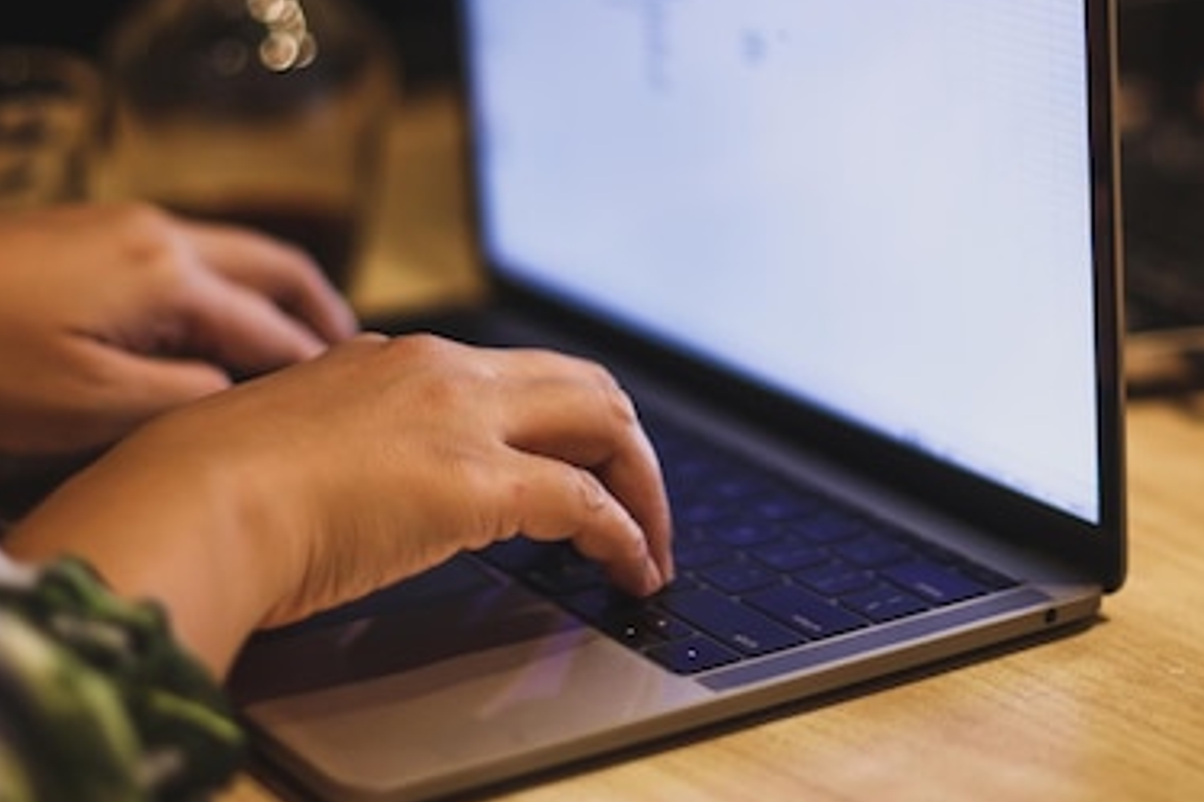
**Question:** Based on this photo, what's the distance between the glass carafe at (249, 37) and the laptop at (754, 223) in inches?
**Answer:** 10.3

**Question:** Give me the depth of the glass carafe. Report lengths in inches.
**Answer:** 55.1

